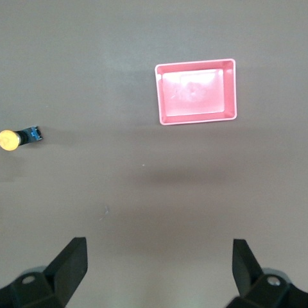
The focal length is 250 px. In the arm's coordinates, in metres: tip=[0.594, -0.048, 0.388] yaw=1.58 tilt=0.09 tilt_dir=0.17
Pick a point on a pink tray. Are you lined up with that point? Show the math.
Pink tray: pixel (195, 63)
Spot straight below the gripper: (169, 145)
Error right in the image ≈ 0.051 m
Error up in the image ≈ 0.163 m
Image right, in the arm's axes = (cos(yaw), sin(yaw)) = (cos(1.58), sin(1.58)) = (-0.009, 1.000)
Image up, in the arm's axes = (-sin(yaw), cos(yaw)) = (-1.000, -0.009)
Move = error right * image right + error up * image up = 0.051 * (-0.009, 1.000) + 0.163 * (-1.000, -0.009) = (-0.163, 0.050) m
Target = tip + move = (0.594, -0.048) + (-0.163, 0.050) = (0.431, 0.002) m
Length of the move = sqrt((-0.163)^2 + 0.050^2) = 0.170 m
Lined up (within 0.02 m)? 0.170 >= 0.02, so no
